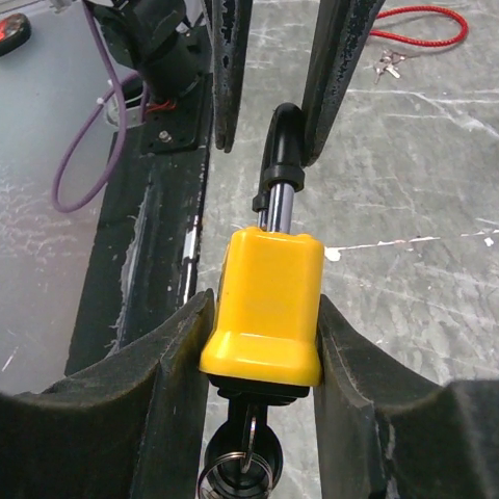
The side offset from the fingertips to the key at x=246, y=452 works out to 2 mm to the left.
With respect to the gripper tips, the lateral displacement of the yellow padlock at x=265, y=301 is 3 mm to the right.
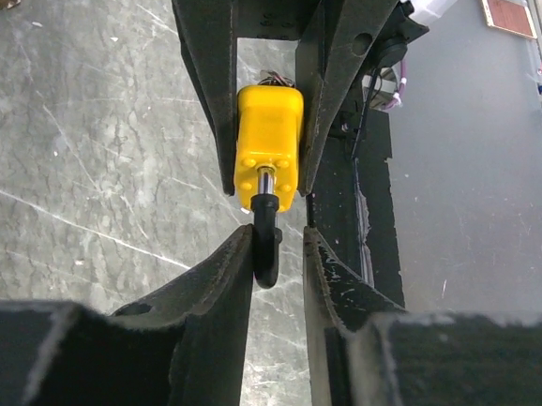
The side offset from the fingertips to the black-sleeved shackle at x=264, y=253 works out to 5 mm to the left.
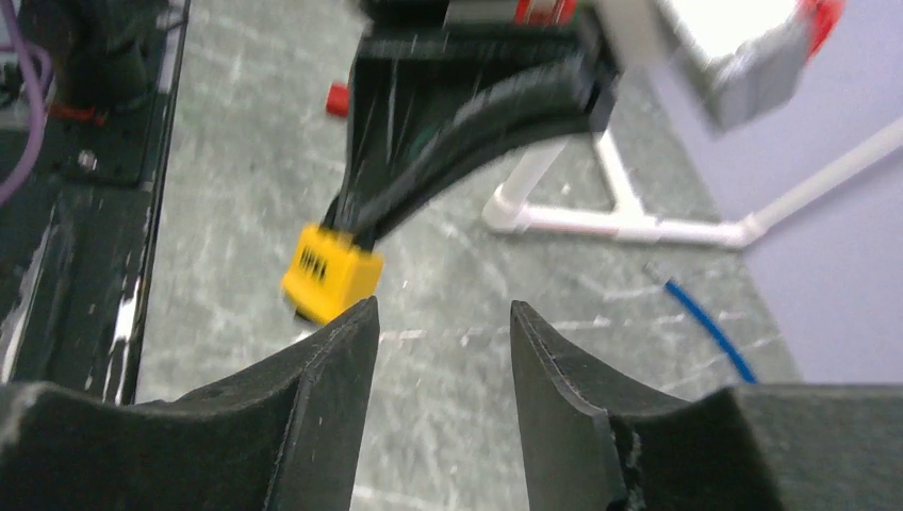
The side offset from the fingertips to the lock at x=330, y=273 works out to 52 mm to the left.
